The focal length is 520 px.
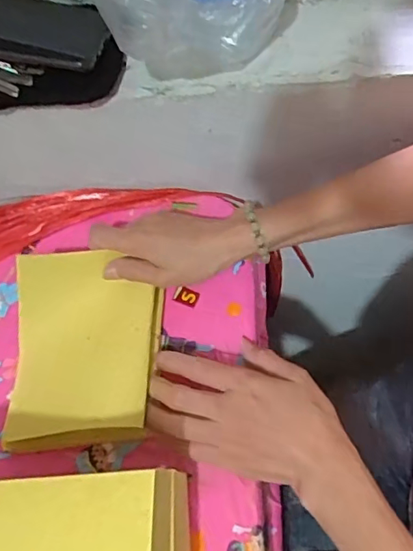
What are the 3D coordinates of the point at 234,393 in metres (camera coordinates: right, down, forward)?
(0.023, 0.088, 0.410)

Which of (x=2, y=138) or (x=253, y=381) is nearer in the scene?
(x=253, y=381)

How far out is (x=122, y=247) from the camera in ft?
1.479

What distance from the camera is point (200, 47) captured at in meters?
0.397

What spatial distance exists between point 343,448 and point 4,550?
21.5 centimetres

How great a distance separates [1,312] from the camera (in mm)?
514

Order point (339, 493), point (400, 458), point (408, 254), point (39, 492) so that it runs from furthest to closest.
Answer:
point (408, 254) > point (400, 458) > point (339, 493) > point (39, 492)

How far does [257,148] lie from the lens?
1.599 ft

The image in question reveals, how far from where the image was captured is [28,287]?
45.6 cm

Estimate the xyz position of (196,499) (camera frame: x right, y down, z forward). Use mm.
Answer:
(-5, 168, 424)

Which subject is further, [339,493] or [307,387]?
[307,387]

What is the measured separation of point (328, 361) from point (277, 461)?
2.312 feet

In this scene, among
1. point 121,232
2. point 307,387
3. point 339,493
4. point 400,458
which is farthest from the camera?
point 400,458

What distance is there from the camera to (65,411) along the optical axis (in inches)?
16.82

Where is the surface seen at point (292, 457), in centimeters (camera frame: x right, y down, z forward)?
(6.3, 12.8, 38.3)

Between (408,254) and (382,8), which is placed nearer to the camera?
(382,8)

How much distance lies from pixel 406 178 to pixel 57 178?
0.347 m

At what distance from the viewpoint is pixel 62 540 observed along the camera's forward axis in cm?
30.5

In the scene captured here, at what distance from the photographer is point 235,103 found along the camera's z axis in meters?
0.433

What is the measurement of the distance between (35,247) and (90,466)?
21.5 centimetres

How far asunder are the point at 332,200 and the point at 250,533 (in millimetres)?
258

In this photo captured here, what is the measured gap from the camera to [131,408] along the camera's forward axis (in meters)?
0.418

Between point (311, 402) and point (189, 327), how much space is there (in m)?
0.132
